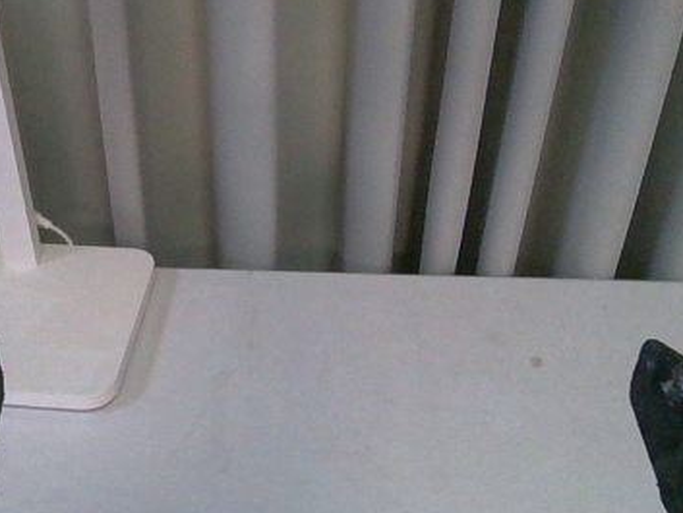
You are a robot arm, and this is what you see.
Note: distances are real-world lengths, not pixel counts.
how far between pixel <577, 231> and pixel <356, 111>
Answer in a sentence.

A straight line from pixel <577, 231> to pixel <356, 111> would be 19.7cm long.

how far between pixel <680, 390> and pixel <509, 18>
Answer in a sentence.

A straight line from pixel <680, 390> to pixel <509, 18> would be 48.7cm long.

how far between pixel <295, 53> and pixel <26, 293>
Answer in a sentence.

A straight line from pixel <295, 53> to pixel <26, 293> would be 26.4cm long.

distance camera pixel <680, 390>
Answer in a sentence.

In this image, the depth of pixel <680, 390> is roughly 9.7cm.

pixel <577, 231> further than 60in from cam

No.

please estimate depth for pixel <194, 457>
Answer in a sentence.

Pixel <194, 457> appears at a camera distance of 45.3cm.

